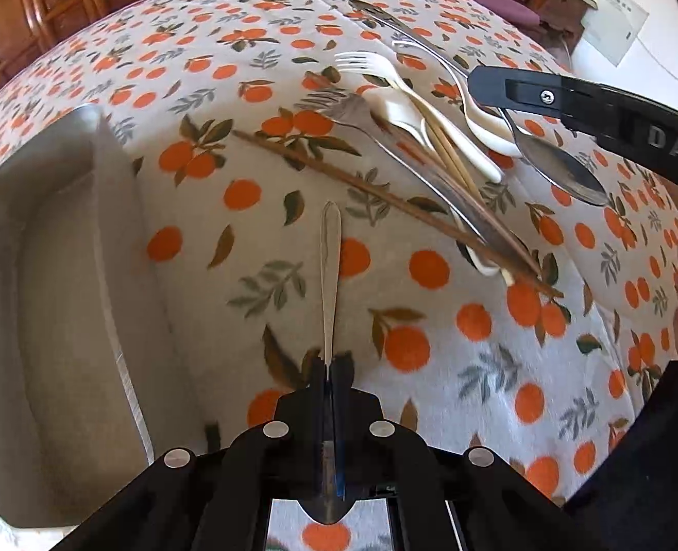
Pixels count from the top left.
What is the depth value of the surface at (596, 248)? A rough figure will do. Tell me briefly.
It's 7 inches away.
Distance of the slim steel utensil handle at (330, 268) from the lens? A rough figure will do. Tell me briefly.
6 inches, roughly.
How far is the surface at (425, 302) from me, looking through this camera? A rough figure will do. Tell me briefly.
Approximately 6 inches.
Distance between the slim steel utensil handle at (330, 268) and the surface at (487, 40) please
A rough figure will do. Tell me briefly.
I'd say 14 inches.
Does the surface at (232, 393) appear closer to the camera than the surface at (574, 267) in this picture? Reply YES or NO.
YES.
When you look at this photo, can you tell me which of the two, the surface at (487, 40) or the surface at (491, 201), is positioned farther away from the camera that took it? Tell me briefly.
The surface at (487, 40).
